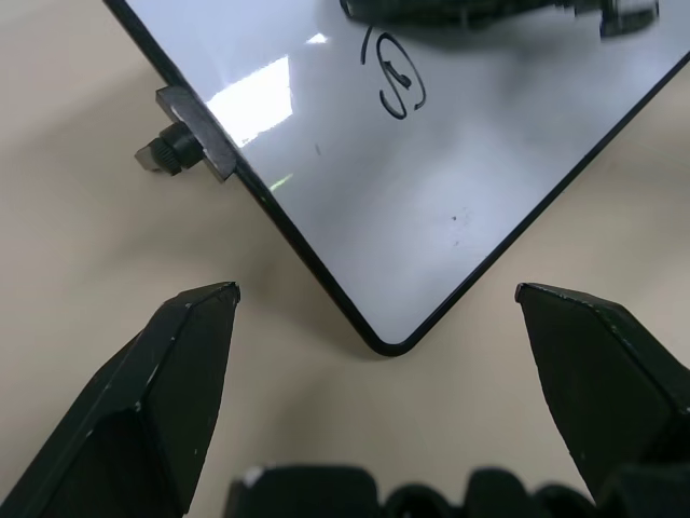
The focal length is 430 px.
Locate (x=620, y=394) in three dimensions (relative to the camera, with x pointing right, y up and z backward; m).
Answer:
(0.045, -0.022, -0.068)

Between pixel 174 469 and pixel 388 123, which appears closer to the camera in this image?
pixel 174 469

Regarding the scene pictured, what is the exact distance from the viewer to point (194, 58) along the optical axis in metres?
0.121

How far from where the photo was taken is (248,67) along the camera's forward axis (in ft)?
0.417

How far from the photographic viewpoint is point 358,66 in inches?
5.59

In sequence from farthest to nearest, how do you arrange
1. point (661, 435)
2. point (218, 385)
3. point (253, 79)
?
1. point (253, 79)
2. point (218, 385)
3. point (661, 435)

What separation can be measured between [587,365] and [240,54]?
12.1 centimetres

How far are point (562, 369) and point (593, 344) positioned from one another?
0.040ft

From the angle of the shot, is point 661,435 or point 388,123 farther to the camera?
point 388,123

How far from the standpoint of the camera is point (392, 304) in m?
0.143

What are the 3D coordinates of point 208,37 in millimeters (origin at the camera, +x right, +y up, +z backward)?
(-40, 65, -122)

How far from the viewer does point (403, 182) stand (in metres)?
0.148

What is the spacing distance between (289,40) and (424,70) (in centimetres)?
5.0

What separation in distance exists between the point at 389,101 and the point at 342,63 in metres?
0.021

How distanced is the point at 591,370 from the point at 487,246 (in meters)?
0.091

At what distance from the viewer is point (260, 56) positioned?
128mm

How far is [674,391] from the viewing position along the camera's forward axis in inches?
2.37

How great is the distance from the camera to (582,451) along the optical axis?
78 millimetres

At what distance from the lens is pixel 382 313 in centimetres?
14.1

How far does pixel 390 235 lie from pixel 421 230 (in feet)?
0.041

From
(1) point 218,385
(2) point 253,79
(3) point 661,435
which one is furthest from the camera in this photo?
(2) point 253,79

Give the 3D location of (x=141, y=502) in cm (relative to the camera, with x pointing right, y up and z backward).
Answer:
(-3.1, -3.6, -6.3)

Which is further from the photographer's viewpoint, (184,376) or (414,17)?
(414,17)
